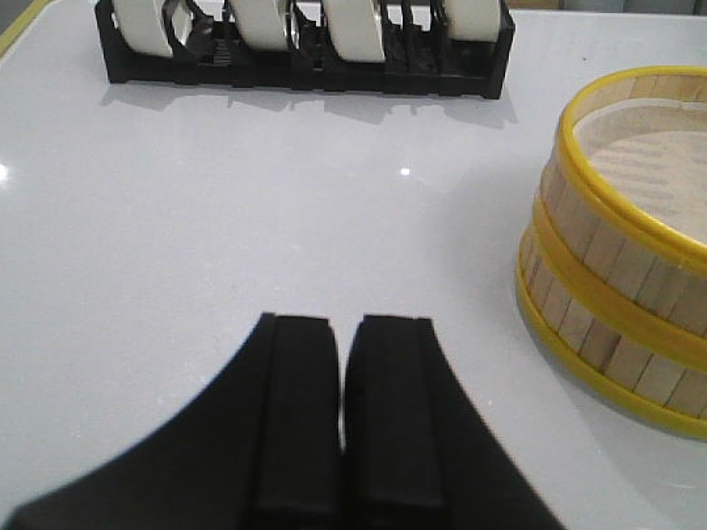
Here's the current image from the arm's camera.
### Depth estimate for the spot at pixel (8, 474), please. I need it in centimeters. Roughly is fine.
35 centimeters

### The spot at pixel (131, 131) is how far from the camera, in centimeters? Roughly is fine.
58 centimeters

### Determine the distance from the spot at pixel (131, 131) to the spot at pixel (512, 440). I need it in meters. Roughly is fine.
0.42 meters

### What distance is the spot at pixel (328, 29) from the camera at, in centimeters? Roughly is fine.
62 centimeters

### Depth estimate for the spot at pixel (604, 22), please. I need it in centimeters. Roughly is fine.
81 centimeters

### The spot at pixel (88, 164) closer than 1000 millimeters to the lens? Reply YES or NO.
YES

